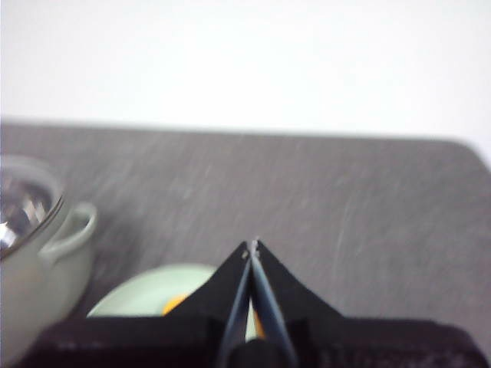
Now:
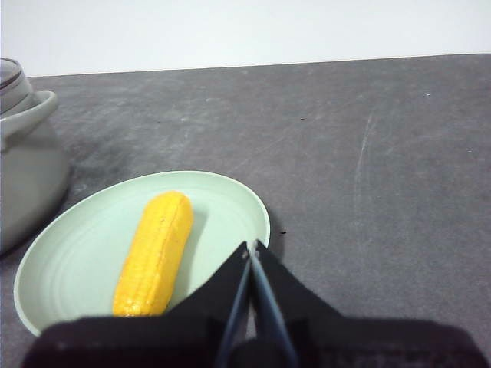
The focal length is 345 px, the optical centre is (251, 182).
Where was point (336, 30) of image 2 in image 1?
[322, 108]
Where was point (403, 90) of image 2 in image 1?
[376, 178]
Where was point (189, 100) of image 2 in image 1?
[190, 170]
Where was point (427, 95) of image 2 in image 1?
[396, 186]
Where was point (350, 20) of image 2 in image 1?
[335, 102]
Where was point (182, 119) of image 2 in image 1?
[185, 195]
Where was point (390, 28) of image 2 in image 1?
[369, 111]
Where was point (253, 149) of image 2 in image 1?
[248, 236]
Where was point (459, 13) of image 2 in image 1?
[430, 104]
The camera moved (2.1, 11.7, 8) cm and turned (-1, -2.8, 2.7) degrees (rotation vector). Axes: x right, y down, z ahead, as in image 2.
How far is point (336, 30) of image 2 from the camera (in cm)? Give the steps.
In image 1: (322, 108)
Lens distortion: small
Corrected for the turn = (322, 108) rotated by (1, 2.8, -2.7) degrees = (336, 97)
Parallax in y = 97 - 30 = 67 px
Pixels from centre = 97 - 182 = -85 px
Depth = (focal length × move down - pixels from centre × move ahead) / parallax = (345 × 11.7 - (-85) × 8) / 67 = (4036.5 - (-680)) / 67 = 4716.5 / 67 = 70.4 cm
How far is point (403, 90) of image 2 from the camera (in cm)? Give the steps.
In image 1: (376, 178)
Lens distortion: small
Corrected for the turn = (376, 178) rotated by (1, 2.8, -2.7) degrees = (395, 165)
Parallax in y = 165 - 90 = 75 px
Pixels from centre = 165 - 182 = -17 px
Depth = (focal length × move down - pixels from centre × move ahead) / parallax = (345 × 11.7 - (-17) × 8) / 75 = (4036.5 - (-136)) / 75 = 4172.5 / 75 = 55.6 cm
